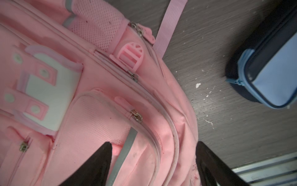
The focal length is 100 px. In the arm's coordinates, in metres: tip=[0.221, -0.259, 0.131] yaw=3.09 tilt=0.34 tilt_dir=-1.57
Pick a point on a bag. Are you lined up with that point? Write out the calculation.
Bag: pixel (89, 99)
Spot straight below the gripper: (151, 129)
Error right in the picture ≈ -0.080 m
Error up in the picture ≈ 0.032 m
Picture right, in the arm's axes = (cos(yaw), sin(yaw)) = (cos(3.09), sin(3.09)) = (-0.999, 0.052)
Picture up, in the arm's axes = (-sin(yaw), cos(yaw)) = (-0.052, -0.999)
Move = error right × picture right + error up × picture up = -0.080 × (-0.999, 0.052) + 0.032 × (-0.052, -0.999) = (0.078, -0.036) m
Goal = tip + move = (0.221, -0.259) + (0.078, -0.036) = (0.299, -0.295) m
Length of the move = √(0.078² + (-0.036)²) = 0.086 m
Lined up (within 0.02 m)? 0.086 ≥ 0.02, so no
